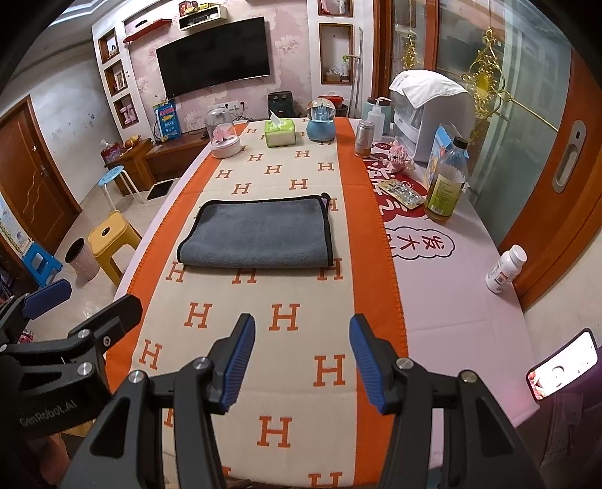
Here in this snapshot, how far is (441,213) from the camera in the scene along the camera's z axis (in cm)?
44.1

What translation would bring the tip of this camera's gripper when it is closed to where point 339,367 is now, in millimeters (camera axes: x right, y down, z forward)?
(51, 117, 169)

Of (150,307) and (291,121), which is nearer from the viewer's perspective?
(150,307)

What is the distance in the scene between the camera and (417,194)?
518 mm

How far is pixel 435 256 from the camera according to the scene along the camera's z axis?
1.334 feet

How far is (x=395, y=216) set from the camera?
1.574ft

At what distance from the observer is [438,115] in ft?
1.55

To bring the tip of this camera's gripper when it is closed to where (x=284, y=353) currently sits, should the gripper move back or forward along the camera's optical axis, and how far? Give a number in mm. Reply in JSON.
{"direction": "forward", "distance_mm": 186}

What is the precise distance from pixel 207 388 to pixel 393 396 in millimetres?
69

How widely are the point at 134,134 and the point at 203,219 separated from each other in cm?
256.0

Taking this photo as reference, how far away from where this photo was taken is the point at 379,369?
80mm

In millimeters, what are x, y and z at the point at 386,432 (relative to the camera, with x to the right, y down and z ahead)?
(114, 235, 231)

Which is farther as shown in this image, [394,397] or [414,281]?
[414,281]

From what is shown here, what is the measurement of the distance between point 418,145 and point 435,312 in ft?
1.66

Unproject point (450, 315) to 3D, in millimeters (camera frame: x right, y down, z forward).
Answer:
(255, 97, 329)

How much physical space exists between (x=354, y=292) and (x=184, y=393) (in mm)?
333

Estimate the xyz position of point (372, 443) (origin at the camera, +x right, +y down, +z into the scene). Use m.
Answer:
(0.094, 0.247, 0.223)

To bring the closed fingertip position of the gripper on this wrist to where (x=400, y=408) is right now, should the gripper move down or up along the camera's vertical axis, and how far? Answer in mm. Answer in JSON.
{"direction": "down", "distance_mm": 19}

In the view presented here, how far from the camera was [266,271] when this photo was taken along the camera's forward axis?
0.40 metres

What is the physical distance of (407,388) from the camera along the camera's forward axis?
6.7 cm

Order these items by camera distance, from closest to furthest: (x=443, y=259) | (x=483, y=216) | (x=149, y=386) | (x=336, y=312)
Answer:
1. (x=149, y=386)
2. (x=336, y=312)
3. (x=443, y=259)
4. (x=483, y=216)

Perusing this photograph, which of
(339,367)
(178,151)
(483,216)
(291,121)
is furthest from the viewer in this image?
(178,151)

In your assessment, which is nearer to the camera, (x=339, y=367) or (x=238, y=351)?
(x=238, y=351)

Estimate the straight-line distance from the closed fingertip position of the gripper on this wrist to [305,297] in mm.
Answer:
243

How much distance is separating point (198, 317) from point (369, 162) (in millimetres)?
608

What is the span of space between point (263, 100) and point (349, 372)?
2.32m

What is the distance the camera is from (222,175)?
24.55 inches
